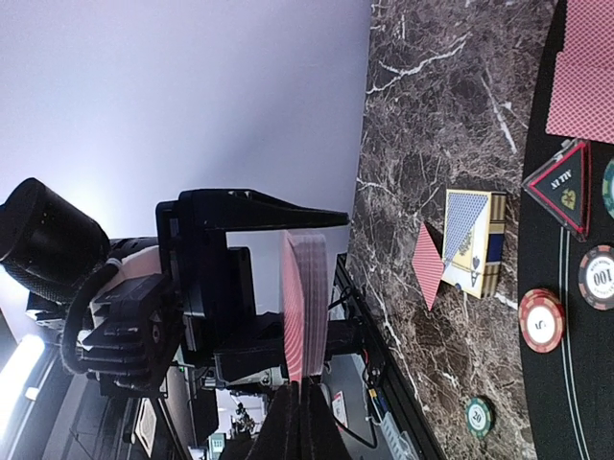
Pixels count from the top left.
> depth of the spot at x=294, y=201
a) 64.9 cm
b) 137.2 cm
a
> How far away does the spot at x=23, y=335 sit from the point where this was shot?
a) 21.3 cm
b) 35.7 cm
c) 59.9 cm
c
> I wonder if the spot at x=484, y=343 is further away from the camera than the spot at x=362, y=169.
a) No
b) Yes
a
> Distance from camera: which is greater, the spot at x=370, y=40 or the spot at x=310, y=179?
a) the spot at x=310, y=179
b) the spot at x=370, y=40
a
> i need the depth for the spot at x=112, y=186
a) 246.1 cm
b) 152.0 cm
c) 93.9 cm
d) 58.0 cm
d
